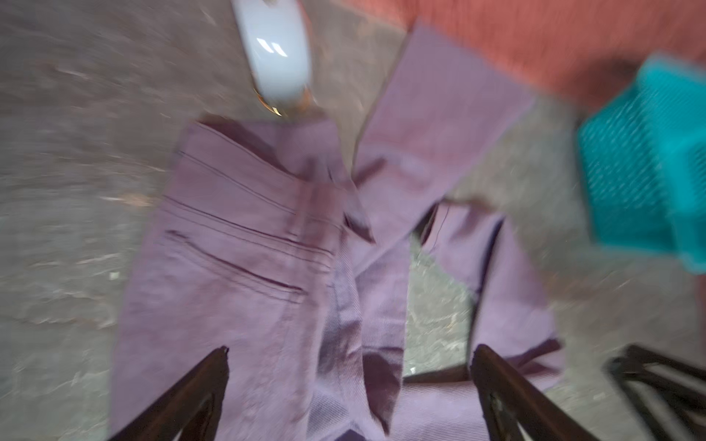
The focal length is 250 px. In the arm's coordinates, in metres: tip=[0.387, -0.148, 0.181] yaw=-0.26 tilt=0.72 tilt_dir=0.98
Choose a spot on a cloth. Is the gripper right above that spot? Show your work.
Cloth: at (270, 270)
Where the gripper would land: (311, 318)
Error right in the picture ~ -0.032 m
Error up in the picture ~ 0.035 m
Picture right, in the arm's axes = (cos(yaw), sin(yaw)) = (cos(-0.26), sin(-0.26)) = (0.966, -0.257)
Picture up, in the arm's axes = (-sin(yaw), cos(yaw)) = (0.257, 0.966)
Move = error right * picture right + error up * picture up = -0.032 * (0.966, -0.257) + 0.035 * (0.257, 0.966) = (-0.022, 0.042) m
Goal = tip + move = (0.387, -0.148) + (-0.022, 0.042) = (0.365, -0.106) m
Length of the move = sqrt((-0.022)**2 + 0.042**2) = 0.047 m
Lined up (within 0.02 m)? 0.047 >= 0.02, so no
